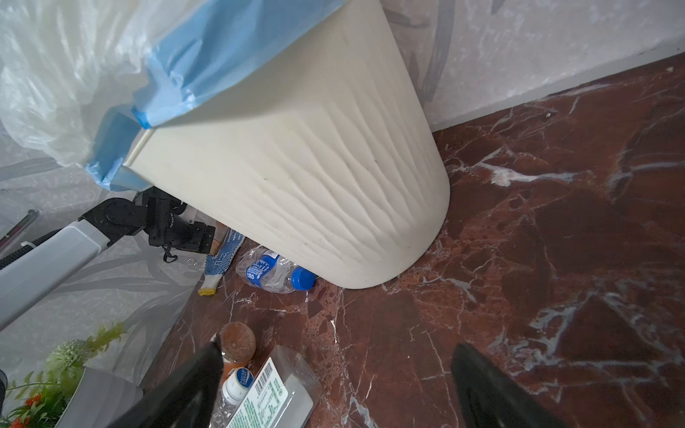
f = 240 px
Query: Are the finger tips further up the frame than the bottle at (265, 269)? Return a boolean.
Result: False.
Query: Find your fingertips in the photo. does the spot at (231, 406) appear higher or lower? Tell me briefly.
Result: In the photo, the spot at (231, 406) appears lower than the fingertips.
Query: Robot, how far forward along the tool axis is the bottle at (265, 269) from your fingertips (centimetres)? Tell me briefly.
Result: 23.9cm along the approach axis.
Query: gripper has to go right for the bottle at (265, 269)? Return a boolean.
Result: false
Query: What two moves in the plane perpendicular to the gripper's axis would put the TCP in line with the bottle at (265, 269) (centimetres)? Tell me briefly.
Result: Move the gripper 10.2cm to the left and 15.1cm down.
